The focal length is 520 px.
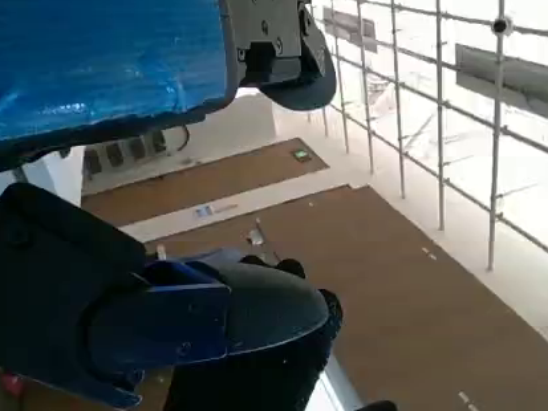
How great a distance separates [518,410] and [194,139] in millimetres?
3477

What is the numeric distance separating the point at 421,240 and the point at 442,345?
899 mm

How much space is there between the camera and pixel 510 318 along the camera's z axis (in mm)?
2639

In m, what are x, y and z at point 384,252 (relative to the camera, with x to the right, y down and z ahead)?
(0.670, 0.288, 3.241)

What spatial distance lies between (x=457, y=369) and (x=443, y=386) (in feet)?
0.401

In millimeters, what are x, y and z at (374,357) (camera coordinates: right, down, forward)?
(476, 721, 2508)

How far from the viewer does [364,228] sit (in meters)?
3.492

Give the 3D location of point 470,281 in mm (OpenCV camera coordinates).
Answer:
(1066, 416, 2907)

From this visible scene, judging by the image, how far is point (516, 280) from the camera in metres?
3.073

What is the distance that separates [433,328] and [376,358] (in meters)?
0.351

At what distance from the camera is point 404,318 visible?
8.888 ft

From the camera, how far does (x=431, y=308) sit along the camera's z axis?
9.040 feet

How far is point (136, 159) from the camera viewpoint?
4.814m

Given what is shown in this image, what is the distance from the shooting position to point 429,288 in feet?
9.502

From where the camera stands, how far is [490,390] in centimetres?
227.9

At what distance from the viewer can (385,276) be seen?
9.944ft

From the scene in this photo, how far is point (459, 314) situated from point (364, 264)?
0.642m
